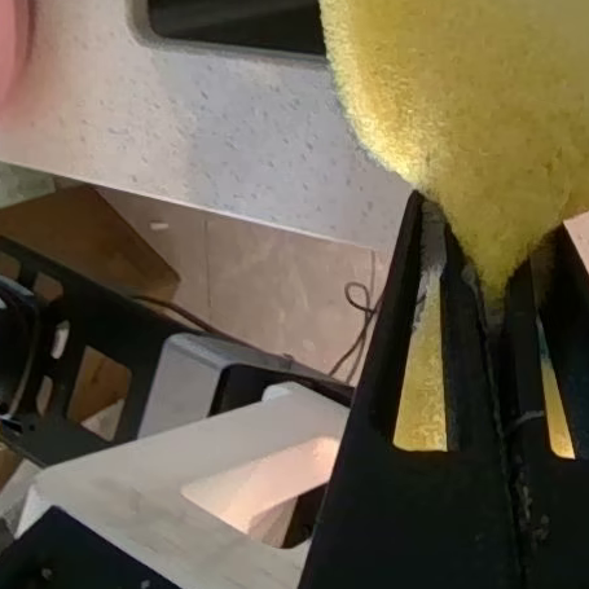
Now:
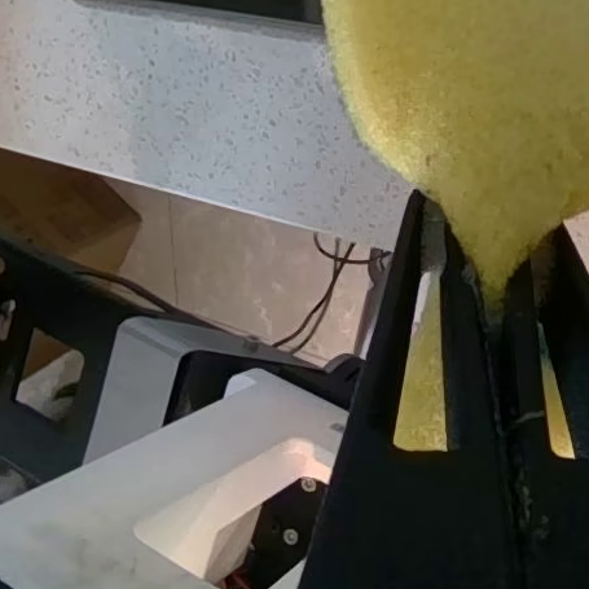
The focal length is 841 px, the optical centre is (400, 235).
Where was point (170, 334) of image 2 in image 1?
[212, 349]
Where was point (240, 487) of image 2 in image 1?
[275, 475]
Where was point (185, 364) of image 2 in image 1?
[225, 376]
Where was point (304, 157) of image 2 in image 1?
[337, 176]
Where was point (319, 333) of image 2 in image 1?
hidden
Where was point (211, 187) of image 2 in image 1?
[254, 206]
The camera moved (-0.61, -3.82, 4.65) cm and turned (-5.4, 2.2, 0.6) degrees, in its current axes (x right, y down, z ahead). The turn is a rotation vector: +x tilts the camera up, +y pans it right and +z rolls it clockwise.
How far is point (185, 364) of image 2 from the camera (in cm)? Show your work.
In image 1: (225, 376)
Lens distortion: small
With the camera's turn undone = (225, 376) rotated by (5.4, -2.2, -0.6) degrees = (194, 298)
Parallax in y = 298 - 364 = -66 px
Pixels from centre = 298 - 235 = 63 px
Depth = (focal length · move down - pixels from centre · move ahead) / parallax = (841 · (-3.82) - 63 · 4.65) / (-66) = (-3212.62 - 292.95) / (-66) = -3505.57 / (-66) = 53.1 cm
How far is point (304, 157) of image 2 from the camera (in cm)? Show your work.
In image 1: (337, 176)
Lens distortion: small
With the camera's turn undone = (337, 176) rotated by (5.4, -2.2, -0.6) degrees = (302, 96)
Parallax in y = 96 - 157 = -61 px
Pixels from centre = 96 - 235 = -139 px
Depth = (focal length · move down - pixels from centre · move ahead) / parallax = (841 · (-3.82) - (-139) · 4.65) / (-61) = (-3212.62 - (-646.35)) / (-61) = -2566.27 / (-61) = 42.1 cm
